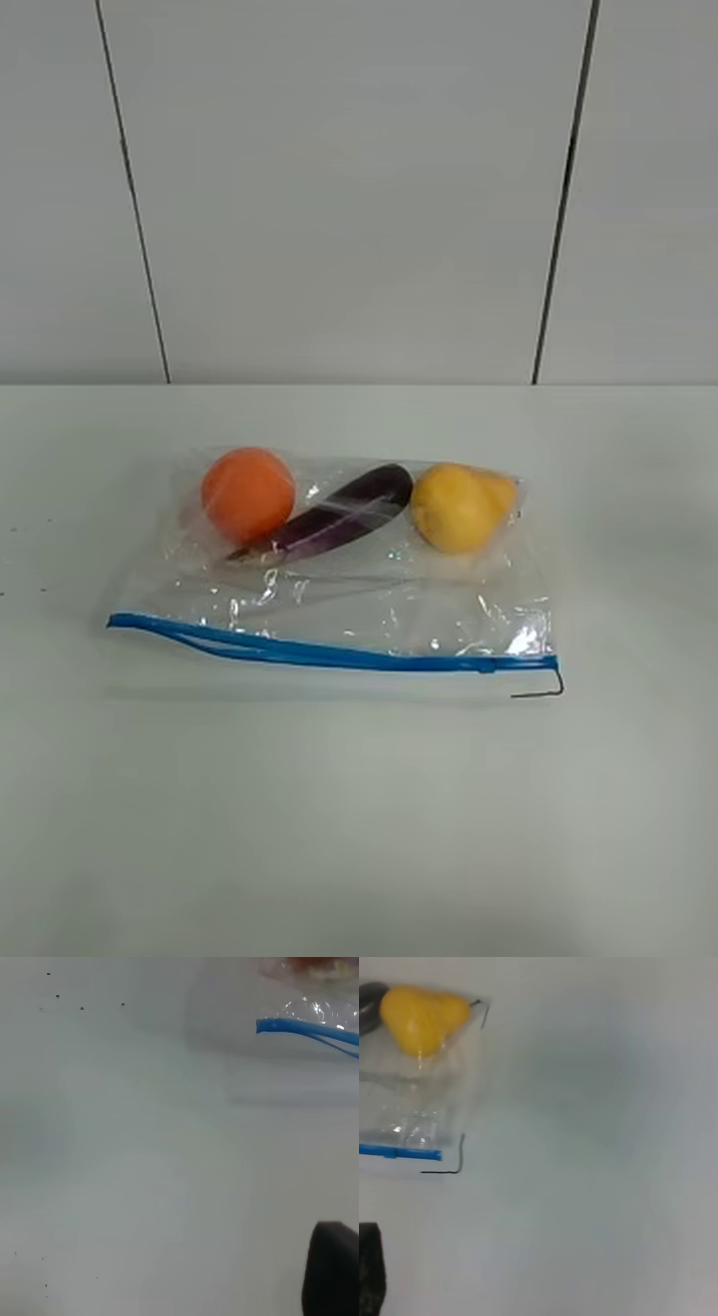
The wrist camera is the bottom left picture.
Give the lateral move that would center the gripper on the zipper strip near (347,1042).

15.6 cm right to line up with the zipper strip near (347,1042).

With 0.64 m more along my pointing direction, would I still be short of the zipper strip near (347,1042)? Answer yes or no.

no

